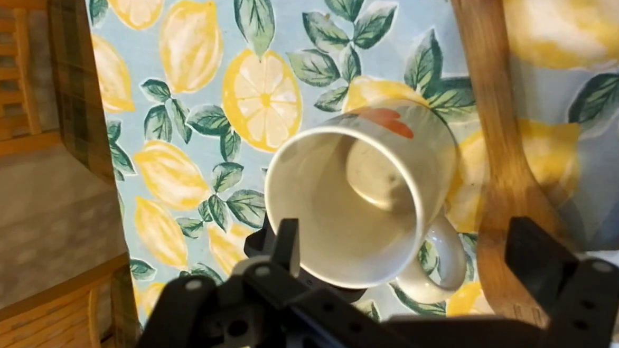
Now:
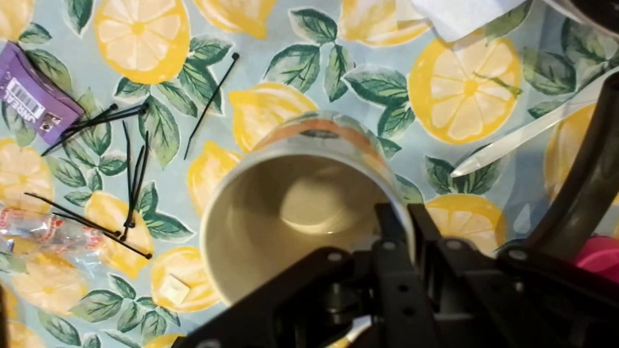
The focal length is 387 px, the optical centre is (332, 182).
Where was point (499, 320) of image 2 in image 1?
on the gripper
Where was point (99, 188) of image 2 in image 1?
out of view
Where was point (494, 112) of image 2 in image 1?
out of view
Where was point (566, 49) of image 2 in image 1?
out of view
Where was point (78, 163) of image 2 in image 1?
out of view
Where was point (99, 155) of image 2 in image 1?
out of view
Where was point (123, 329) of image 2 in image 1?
out of view
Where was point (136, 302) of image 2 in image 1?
out of view
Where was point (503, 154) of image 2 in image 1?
out of view
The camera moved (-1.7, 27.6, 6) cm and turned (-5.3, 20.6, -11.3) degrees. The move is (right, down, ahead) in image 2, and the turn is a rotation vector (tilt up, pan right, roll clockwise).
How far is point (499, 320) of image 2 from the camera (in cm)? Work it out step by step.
Match in image 1: it moves with the camera, so can't triangulate
Estimated depth ~ 8.6 cm
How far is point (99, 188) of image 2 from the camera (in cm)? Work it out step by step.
Match in image 1: out of view, so can't triangulate
Estimated depth ~ 35.9 cm
